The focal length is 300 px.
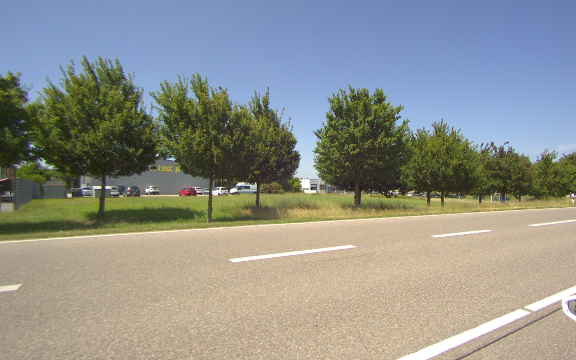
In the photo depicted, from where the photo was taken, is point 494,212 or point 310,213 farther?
point 494,212

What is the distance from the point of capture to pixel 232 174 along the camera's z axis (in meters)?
15.0

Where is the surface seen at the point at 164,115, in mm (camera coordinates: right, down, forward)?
(-5604, -2855, 13204)

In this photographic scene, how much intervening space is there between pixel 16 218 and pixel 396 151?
2049 centimetres

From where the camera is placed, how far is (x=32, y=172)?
5089cm

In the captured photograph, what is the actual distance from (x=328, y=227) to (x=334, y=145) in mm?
11714

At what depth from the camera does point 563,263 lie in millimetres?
5618

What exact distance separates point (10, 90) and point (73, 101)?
2.52 metres

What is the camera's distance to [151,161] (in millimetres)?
17732

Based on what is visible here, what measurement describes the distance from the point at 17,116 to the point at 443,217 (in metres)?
17.1

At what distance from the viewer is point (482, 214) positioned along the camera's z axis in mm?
14174

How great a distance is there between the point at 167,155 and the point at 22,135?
563 centimetres

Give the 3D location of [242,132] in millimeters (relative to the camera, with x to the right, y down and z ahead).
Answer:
(-2289, -2268, 14095)

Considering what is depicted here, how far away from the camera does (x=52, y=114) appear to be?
46.7 ft

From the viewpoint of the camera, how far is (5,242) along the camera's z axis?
6431 mm

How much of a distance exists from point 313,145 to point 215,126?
808 cm

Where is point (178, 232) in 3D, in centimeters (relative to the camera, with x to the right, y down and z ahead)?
(-305, 132, 804)

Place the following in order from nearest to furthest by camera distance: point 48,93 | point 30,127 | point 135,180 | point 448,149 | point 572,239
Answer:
point 572,239, point 30,127, point 48,93, point 448,149, point 135,180

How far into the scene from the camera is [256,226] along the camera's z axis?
906cm

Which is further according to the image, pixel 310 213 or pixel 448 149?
pixel 448 149

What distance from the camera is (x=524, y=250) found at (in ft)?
22.3

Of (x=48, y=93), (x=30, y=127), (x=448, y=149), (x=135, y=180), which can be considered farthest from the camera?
(x=135, y=180)

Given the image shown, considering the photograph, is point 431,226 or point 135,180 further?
point 135,180
